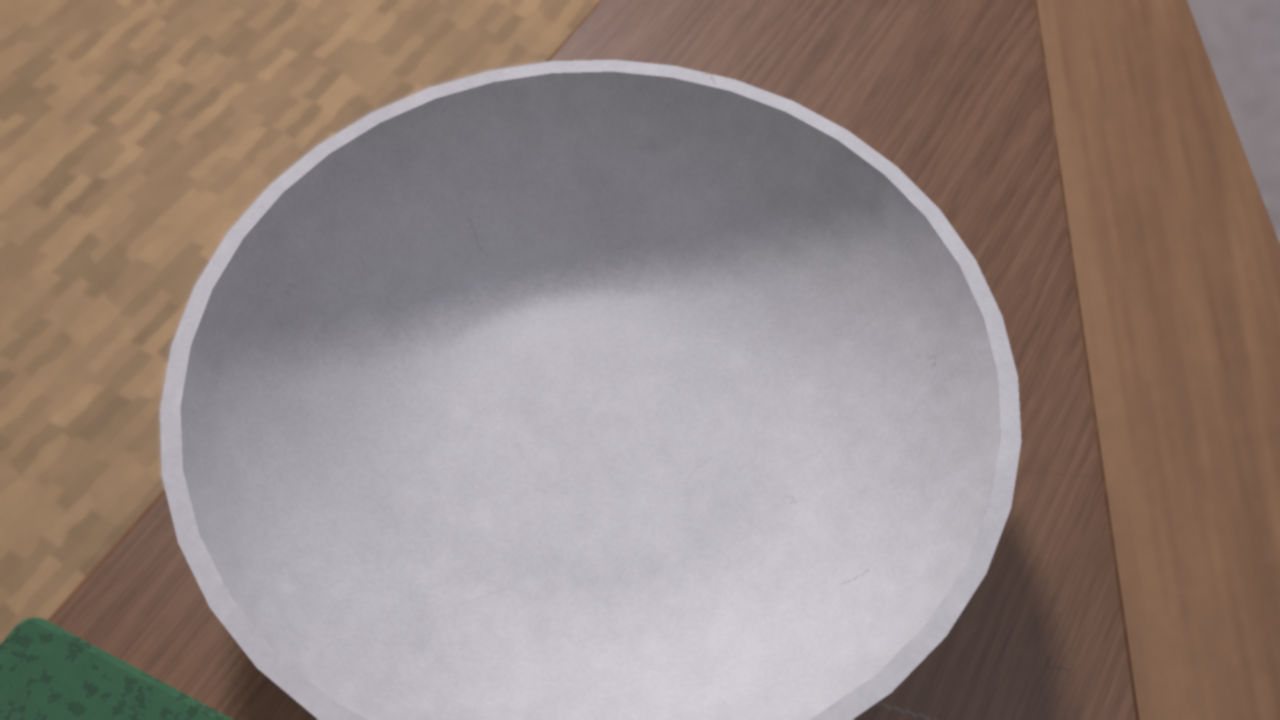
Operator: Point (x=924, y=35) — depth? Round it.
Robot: The depth is 0.28 m.
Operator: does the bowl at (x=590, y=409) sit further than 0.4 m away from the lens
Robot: No
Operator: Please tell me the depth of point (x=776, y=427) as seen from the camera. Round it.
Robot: Estimated at 0.22 m.
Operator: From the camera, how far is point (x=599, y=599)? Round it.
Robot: Roughly 0.20 m from the viewpoint.
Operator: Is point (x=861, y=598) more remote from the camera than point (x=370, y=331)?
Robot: No
